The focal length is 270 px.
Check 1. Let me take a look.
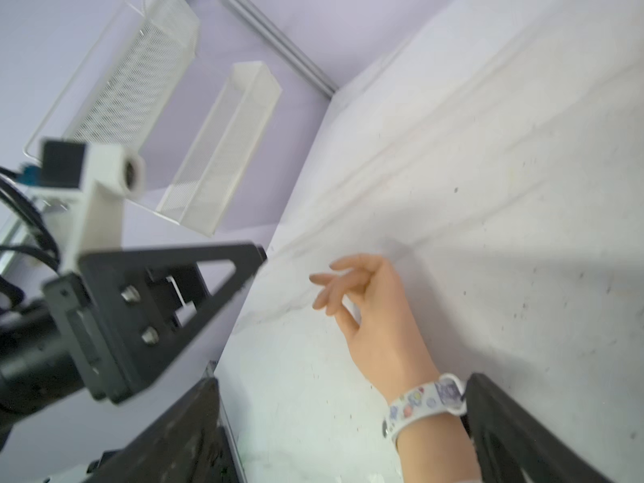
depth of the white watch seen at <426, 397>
Roughly 16.3 cm from the viewpoint.

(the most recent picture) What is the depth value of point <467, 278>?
Around 21.4 cm.

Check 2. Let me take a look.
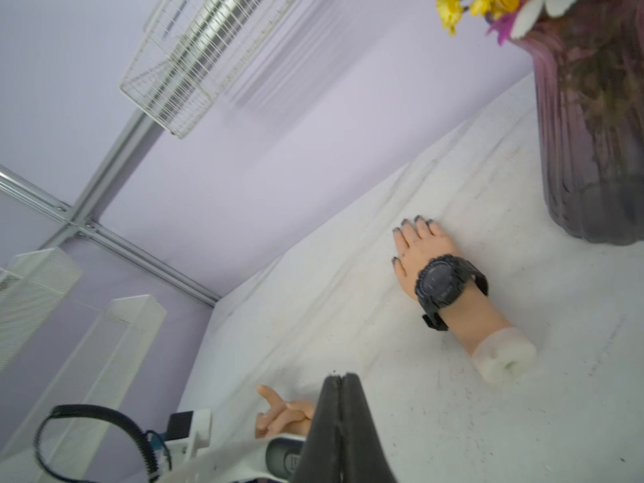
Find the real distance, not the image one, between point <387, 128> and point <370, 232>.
19.9 cm

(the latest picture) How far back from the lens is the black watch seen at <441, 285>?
26.4 cm.

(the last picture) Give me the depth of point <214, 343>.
Roughly 71.1 cm.

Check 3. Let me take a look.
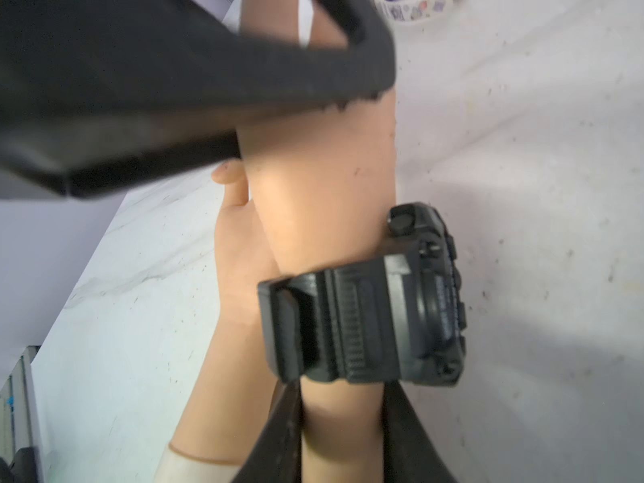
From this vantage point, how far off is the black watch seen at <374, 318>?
Estimated at 6.2 cm.

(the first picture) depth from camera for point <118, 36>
It's roughly 52.8 cm from the lens.

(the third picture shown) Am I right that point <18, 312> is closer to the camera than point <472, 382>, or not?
Nope.

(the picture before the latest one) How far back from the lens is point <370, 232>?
Somewhere near 50.3 cm.

